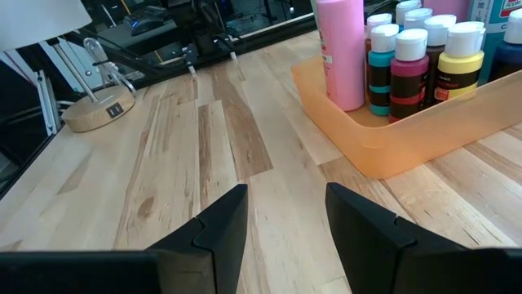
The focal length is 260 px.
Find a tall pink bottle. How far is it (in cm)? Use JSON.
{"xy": [341, 12], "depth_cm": 27.5}
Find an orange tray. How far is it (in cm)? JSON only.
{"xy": [385, 148], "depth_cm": 21.9}
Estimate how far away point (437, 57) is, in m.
0.256
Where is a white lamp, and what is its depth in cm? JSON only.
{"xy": [37, 20], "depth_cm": 41.9}
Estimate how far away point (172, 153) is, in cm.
37.7
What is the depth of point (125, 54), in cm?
61.7
